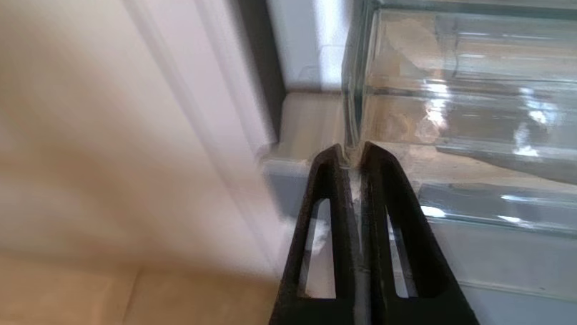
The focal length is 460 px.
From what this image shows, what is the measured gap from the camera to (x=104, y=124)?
1.671ft

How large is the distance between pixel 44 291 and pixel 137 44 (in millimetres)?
1000

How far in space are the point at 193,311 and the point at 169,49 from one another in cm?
82.2

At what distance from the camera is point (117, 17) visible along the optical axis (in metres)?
0.353

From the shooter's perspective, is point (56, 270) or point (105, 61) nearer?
point (105, 61)

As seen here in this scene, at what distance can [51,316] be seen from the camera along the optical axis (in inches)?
44.09

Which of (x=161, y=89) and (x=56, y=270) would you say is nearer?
(x=161, y=89)

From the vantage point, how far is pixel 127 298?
3.655 feet

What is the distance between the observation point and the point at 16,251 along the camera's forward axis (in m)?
1.217

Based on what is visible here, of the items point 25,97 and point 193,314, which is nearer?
point 25,97

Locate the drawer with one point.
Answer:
(530, 128)

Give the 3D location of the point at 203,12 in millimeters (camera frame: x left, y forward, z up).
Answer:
(59, 327, 104)

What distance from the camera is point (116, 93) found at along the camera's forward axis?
44.7 cm

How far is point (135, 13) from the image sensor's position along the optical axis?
0.345 metres

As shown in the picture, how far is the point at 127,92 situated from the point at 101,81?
0.024 m

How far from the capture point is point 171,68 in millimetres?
392

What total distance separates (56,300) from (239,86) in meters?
0.992

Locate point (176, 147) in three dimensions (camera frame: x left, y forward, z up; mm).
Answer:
(123, 514, 17)
